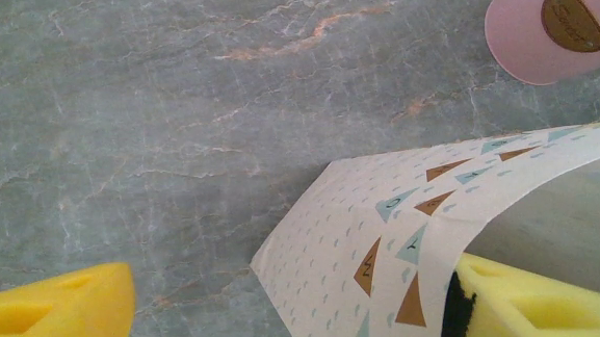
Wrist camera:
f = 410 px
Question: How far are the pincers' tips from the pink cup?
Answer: Approx. 34.9 centimeters

